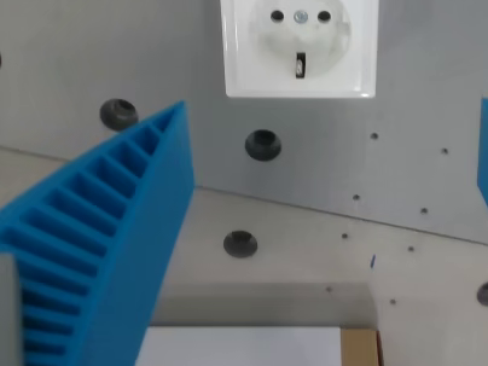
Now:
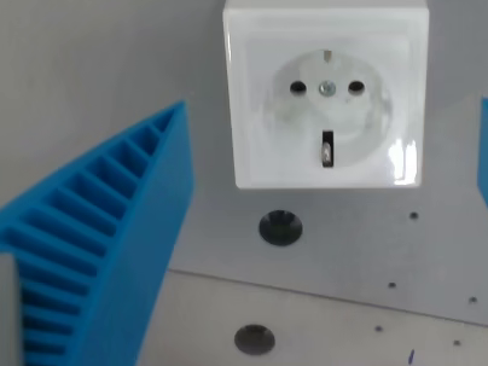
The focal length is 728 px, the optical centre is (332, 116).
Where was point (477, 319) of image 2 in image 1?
[428, 228]
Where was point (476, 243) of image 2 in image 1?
[426, 160]
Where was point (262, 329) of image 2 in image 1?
[247, 235]
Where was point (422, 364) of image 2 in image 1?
[381, 267]
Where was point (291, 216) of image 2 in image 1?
[272, 136]
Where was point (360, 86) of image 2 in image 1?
[327, 15]
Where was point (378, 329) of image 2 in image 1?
[344, 236]
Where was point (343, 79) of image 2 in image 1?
[314, 9]
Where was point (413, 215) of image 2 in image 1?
[374, 136]
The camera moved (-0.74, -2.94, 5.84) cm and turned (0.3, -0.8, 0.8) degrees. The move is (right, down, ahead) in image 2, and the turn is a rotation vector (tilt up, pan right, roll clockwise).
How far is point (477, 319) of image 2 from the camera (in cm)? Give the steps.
Match in image 1: (428, 228)
Lens distortion: small
Corrected for the turn = (428, 228) rotated by (-0.3, 0.8, -0.8) degrees = (440, 231)
Parallax in y = 231 - 319 = -88 px
Pixels from centre = 231 - 116 = 115 px
Depth = (focal length × move down - pixels from centre × move ahead) / parallax = (728 × (-2.94) - 115 × 5.84) / (-88) = (-2140.32 - 671.6) / (-88) = -2811.92 / (-88) = 32.0 cm
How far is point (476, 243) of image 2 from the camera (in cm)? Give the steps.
Match in image 1: (426, 160)
Lens distortion: small
Corrected for the turn = (426, 160) rotated by (-0.3, 0.8, -0.8) degrees = (437, 163)
Parallax in y = 163 - 243 = -80 px
Pixels from centre = 163 - 116 = 47 px
Depth = (focal length × move down - pixels from centre × move ahead) / parallax = (728 × (-2.94) - 47 × 5.84) / (-80) = (-2140.32 - 274.48) / (-80) = -2414.8 / (-80) = 30.2 cm
